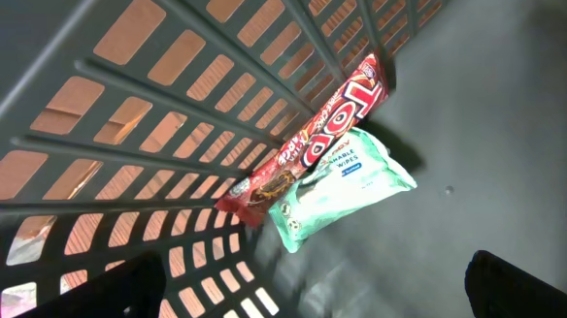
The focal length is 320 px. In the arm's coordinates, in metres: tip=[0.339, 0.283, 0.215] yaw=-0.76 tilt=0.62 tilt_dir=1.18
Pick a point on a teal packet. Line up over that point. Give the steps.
Teal packet: pixel (359, 176)
Spot straight below the gripper: (365, 220)
Offset right in the image: about -0.001 m
Offset up in the image: about 0.036 m
Image right, in the arm's axes = (cos(yaw), sin(yaw)) = (cos(-0.76), sin(-0.76)) = (0.725, -0.689)
Image up, in the arm's axes = (-sin(yaw), cos(yaw)) = (0.689, 0.725)
Move = offset right * image right + offset up * image up = -0.001 * (0.725, -0.689) + 0.036 * (0.689, 0.725) = (0.024, 0.027) m
Target = tip + move = (0.339, 0.283) + (0.024, 0.027) = (0.363, 0.310) m
Length of the move = sqrt(0.024^2 + 0.027^2) = 0.036 m
Lined up before the move (within 0.02 m)? 0.036 >= 0.02, so no
